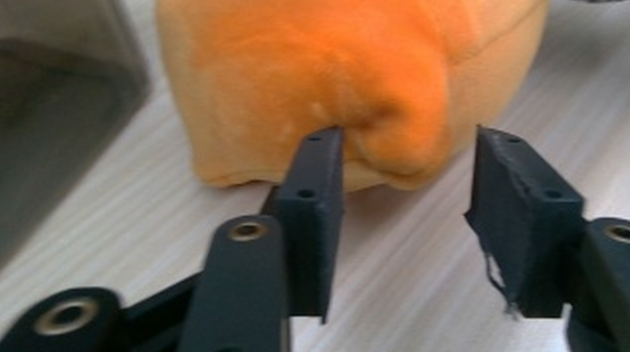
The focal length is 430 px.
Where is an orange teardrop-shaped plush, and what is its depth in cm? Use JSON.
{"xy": [349, 14], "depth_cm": 11.7}
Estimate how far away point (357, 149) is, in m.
0.122
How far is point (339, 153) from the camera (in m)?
0.098
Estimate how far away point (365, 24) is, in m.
0.117
